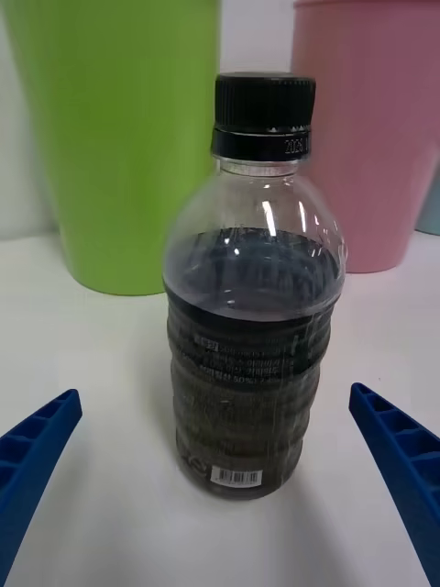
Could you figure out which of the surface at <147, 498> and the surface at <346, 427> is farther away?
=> The surface at <346, 427>.
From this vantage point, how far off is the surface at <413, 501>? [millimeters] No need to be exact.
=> Approx. 97 mm.
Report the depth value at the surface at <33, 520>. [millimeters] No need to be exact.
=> Approx. 170 mm.
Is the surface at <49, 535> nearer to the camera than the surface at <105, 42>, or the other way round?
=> The surface at <49, 535>.
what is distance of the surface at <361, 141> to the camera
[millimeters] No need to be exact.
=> Approx. 298 mm.
